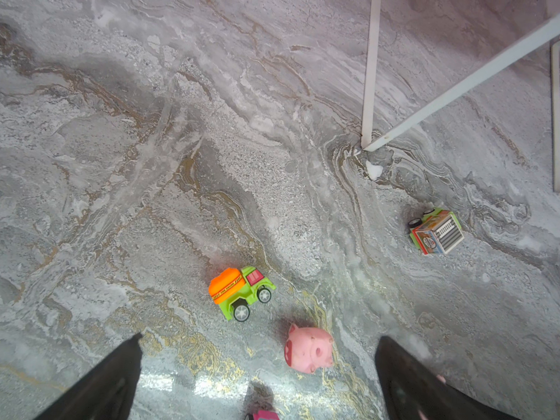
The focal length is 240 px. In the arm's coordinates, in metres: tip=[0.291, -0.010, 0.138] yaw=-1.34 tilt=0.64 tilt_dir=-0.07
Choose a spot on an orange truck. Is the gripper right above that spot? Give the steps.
Orange truck: pixel (240, 287)
Where the gripper would land: (230, 297)
Offset right in the picture ≈ 0.008 m
Offset up in the picture ≈ 0.007 m
Picture right, in the arm's axes = (cos(yaw), sin(yaw)) = (cos(-1.34), sin(-1.34)) = (0.229, -0.973)
Picture up, in the arm's axes = (-sin(yaw), cos(yaw)) = (0.973, 0.229)
Move = offset right * picture right + offset up * picture up = 0.008 * (0.229, -0.973) + 0.007 * (0.973, 0.229) = (0.009, -0.006) m
Goal = tip + move = (0.291, -0.010) + (0.009, -0.006) = (0.300, -0.016) m
Length of the move = sqrt(0.009^2 + (-0.006)^2) = 0.011 m
Lined up (within 0.02 m)? 0.011 < 0.02, so yes
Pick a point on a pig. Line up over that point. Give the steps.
Pig: pixel (310, 342)
Where the gripper would land: (230, 297)
Offset right in the picture ≈ 0.066 m
Offset up in the picture ≈ -0.036 m
Picture right, in the arm's axes = (cos(yaw), sin(yaw)) = (cos(-1.34), sin(-1.34)) = (0.229, -0.973)
Picture up, in the arm's axes = (-sin(yaw), cos(yaw)) = (0.973, 0.229)
Move = offset right * picture right + offset up * picture up = 0.066 * (0.229, -0.973) + (-0.036) * (0.973, 0.229) = (-0.020, -0.072) m
Goal = tip + move = (0.291, -0.010) + (-0.020, -0.072) = (0.271, -0.082) m
Length of the move = sqrt((-0.020)^2 + (-0.072)^2) = 0.075 m
Lined up before moving (within 0.02 m)? 0.075 >= 0.02, so no
